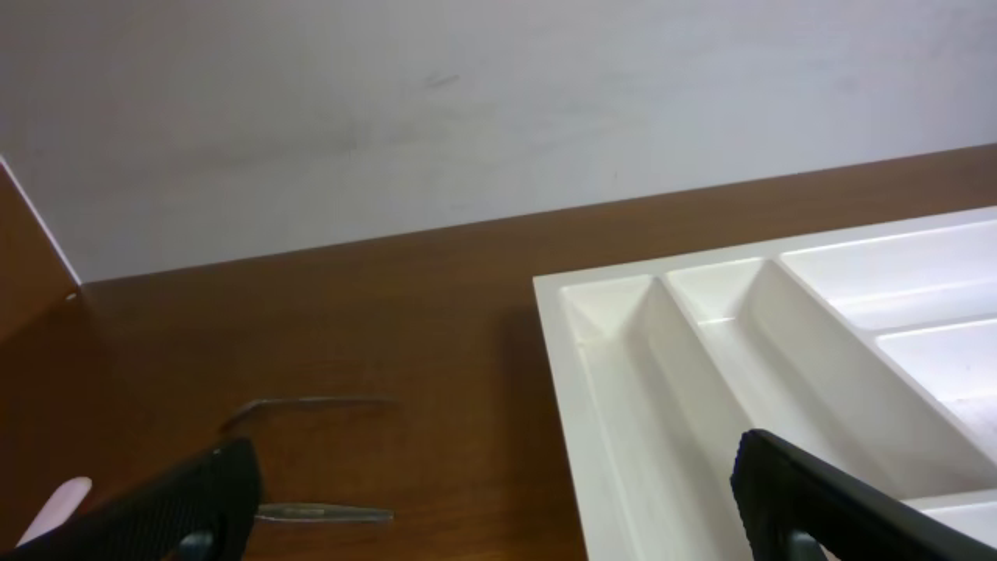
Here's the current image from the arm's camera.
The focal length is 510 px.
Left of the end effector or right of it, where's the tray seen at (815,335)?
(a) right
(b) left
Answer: a
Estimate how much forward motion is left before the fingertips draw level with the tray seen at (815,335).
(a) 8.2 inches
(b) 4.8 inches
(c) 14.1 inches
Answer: a
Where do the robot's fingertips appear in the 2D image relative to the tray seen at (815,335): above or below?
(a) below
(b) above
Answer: a
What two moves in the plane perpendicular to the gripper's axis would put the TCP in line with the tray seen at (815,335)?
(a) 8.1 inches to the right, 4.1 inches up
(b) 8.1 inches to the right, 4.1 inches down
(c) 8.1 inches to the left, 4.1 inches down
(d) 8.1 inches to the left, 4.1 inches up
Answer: b
